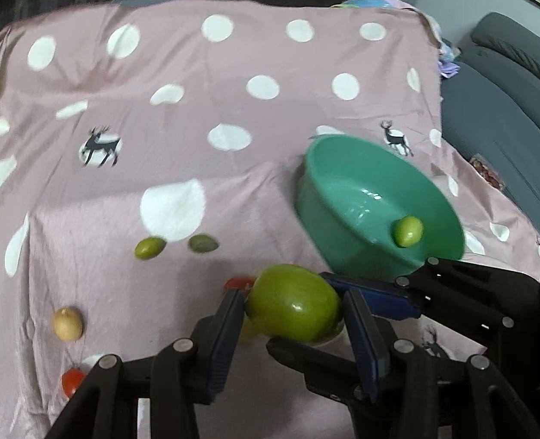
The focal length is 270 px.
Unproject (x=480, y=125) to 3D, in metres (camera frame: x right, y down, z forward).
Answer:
(0.622, -0.295, 0.569)

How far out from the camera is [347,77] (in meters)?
0.556

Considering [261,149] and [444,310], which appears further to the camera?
[261,149]

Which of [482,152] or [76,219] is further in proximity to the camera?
[482,152]

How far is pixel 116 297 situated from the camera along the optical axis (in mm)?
198

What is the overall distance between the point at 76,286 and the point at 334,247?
9.50 inches

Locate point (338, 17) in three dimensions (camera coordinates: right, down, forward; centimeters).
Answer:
(16.3, -53.5, 52.9)

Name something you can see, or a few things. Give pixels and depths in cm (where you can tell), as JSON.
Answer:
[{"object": "round fruit", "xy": [68, 323]}, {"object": "teal plastic bowl", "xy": [339, 206]}, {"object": "cloth", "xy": [210, 89], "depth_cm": 47.3}, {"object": "small green oval fruit", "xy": [407, 230], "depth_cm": 30.5}]

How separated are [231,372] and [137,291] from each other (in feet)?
0.351

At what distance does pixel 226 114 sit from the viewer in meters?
0.437

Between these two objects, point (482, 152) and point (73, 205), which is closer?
point (73, 205)

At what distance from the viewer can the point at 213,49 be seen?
472mm

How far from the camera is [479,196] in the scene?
1.755 feet

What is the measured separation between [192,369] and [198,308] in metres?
0.153

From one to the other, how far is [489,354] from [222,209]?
0.866 ft

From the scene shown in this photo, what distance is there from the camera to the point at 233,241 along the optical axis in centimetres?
26.4

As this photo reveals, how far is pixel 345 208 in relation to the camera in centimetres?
34.4

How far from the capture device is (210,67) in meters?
0.481
